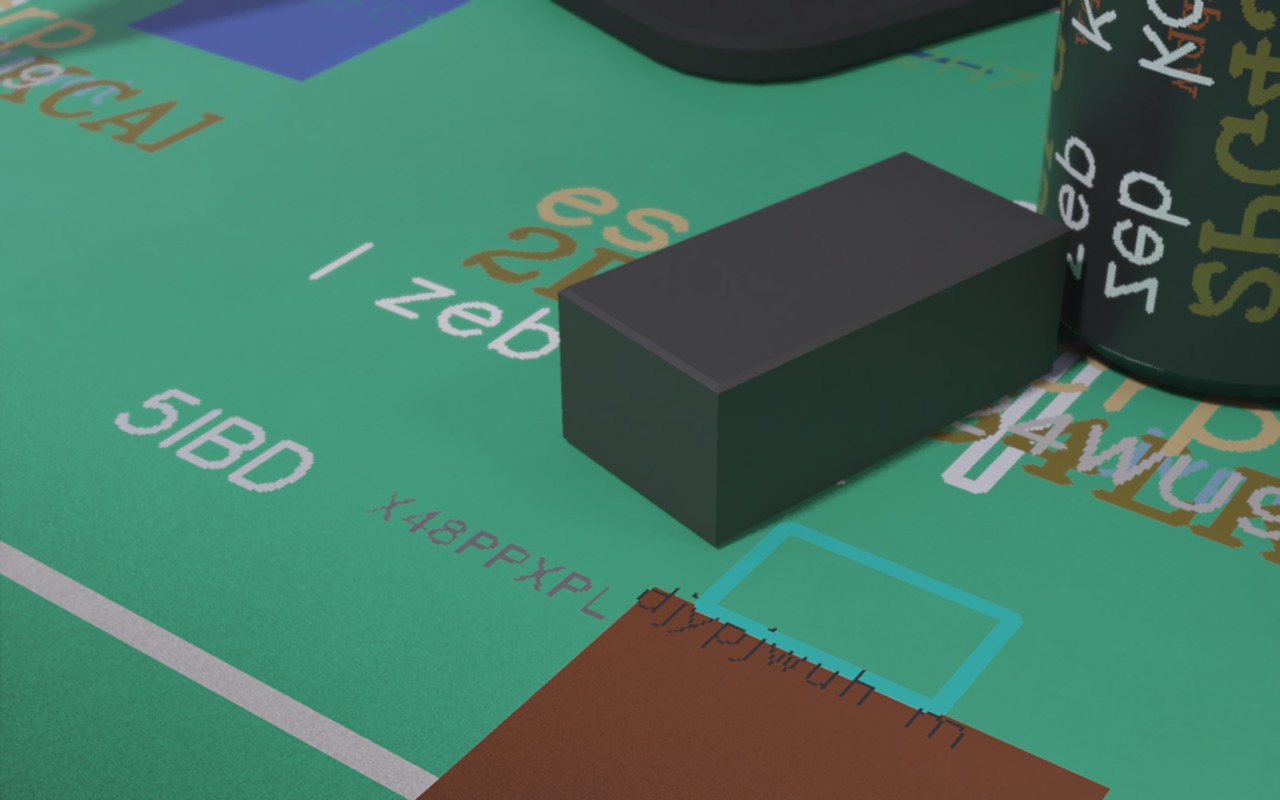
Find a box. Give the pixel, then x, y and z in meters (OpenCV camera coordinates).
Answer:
(808, 340), at (0.022, -0.008, 0.247)

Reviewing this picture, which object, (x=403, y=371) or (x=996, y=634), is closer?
(x=996, y=634)

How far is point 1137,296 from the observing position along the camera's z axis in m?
0.274

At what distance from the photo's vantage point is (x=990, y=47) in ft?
1.287

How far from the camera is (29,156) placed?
13.87 inches

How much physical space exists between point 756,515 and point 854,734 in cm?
4.1

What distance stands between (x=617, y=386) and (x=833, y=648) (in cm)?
4.7

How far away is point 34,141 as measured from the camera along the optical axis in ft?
1.174

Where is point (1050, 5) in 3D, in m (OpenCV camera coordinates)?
(0.087, -0.084, 0.406)

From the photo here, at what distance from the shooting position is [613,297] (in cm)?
25.6

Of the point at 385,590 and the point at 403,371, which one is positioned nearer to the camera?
the point at 385,590

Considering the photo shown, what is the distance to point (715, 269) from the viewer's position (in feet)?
0.862

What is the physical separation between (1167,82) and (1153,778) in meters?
0.095

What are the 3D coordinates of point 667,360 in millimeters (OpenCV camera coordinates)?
(4, -5, 244)

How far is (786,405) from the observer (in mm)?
248

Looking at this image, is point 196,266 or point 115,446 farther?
point 196,266

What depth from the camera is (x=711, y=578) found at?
24.7cm

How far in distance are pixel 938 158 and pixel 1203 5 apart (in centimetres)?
10.3
